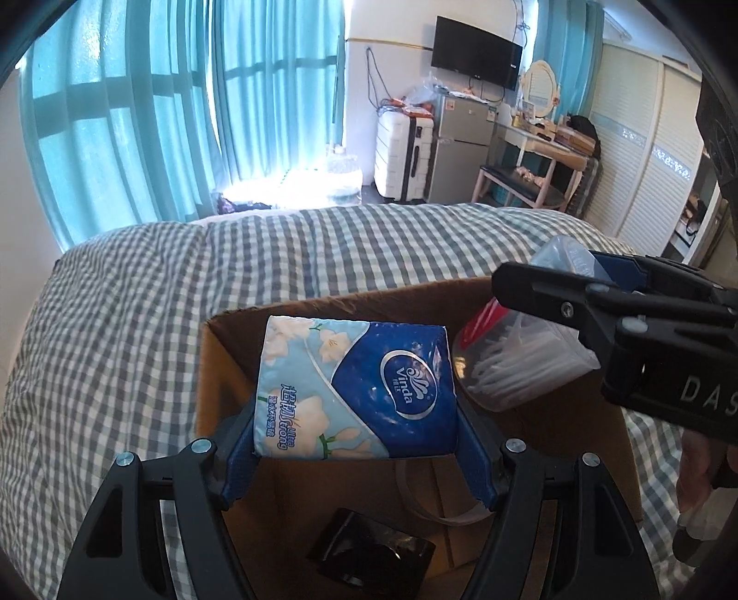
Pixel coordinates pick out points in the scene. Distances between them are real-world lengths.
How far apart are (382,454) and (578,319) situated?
79mm

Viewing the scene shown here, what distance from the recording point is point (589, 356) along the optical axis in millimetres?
86

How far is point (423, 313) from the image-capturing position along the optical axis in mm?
157

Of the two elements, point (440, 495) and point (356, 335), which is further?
point (440, 495)

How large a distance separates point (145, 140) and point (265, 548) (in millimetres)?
1312

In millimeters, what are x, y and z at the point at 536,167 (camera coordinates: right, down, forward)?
(1126, -945, 1351)

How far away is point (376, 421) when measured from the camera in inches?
3.47

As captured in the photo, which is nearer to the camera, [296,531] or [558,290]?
[558,290]

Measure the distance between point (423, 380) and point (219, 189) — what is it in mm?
2036

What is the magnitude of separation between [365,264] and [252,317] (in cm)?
18.0

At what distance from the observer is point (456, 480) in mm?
178

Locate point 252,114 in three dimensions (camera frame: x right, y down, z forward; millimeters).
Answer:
(-742, -1415, 1517)

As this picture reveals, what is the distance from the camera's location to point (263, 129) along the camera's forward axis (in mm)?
1632

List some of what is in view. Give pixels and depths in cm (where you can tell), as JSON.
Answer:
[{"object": "dressing table", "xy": [540, 153], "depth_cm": 102.1}, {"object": "white suitcase", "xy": [404, 157], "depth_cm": 151.1}, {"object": "open cardboard box", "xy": [323, 314]}, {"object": "small fridge", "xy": [461, 148], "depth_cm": 149.5}]

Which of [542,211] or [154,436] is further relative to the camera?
[542,211]

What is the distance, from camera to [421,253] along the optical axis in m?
0.305

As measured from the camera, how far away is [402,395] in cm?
9.3

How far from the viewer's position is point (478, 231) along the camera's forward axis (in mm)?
326
